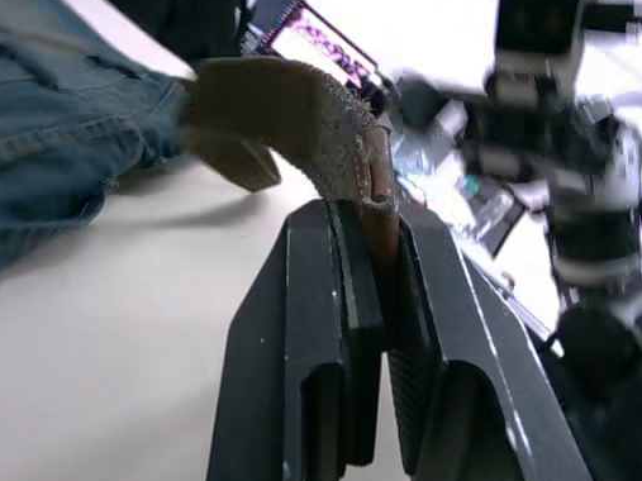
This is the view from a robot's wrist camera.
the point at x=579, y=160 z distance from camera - 25.3 cm
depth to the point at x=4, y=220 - 20.9 cm
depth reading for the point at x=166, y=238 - 31.3 cm
